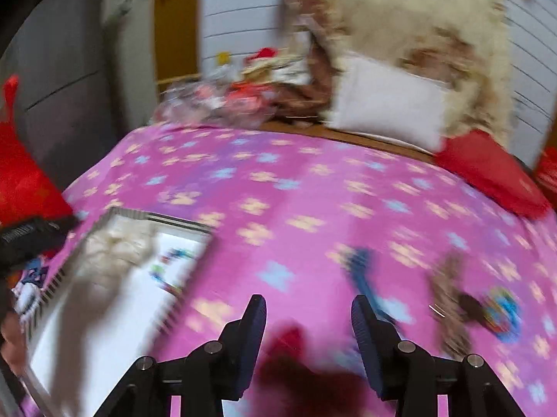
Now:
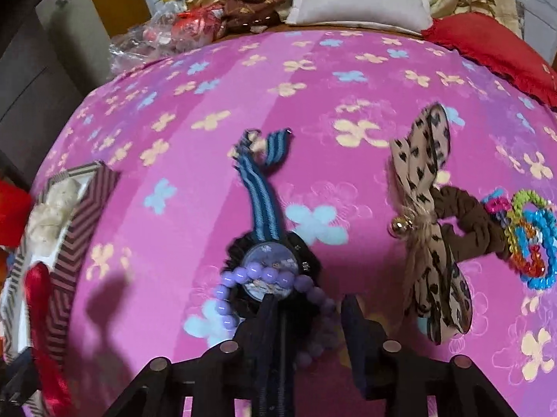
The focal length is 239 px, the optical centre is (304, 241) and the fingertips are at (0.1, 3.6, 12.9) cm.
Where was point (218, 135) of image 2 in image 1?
[316, 238]
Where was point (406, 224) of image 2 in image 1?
[443, 313]
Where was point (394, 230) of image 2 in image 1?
[437, 316]
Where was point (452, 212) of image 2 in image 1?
[463, 306]
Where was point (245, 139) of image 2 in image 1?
[345, 250]
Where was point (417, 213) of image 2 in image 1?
[448, 308]
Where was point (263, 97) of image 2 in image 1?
[343, 214]
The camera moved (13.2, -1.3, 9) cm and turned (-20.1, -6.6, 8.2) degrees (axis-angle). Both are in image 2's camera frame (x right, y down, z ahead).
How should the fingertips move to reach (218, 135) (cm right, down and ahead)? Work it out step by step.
Match in image 1: (316, 238)
Lens distortion: too large to triangulate
Depth: about 21.3 cm
Right of the camera: about -8.8 cm
Down from the camera: about -10.7 cm
Offset = (right, down, depth) - fingertips = (-8.8, -10.7, 21.3) - (0.1, 3.6, 12.9) = (-8.9, -14.3, 8.4) cm
Between the fingers? no
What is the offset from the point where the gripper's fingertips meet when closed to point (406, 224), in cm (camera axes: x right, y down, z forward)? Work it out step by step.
Match in image 1: (443, 313)
Lens distortion: too large to triangulate
Depth: about 13.9 cm
Right of the camera: about 6.3 cm
Down from the camera: about -1.1 cm
Offset = (right, down, depth) - fingertips = (6.3, -1.1, 13.9) - (0.1, 3.6, 12.9) = (6.2, -4.7, 1.0) cm
Between the fingers? no
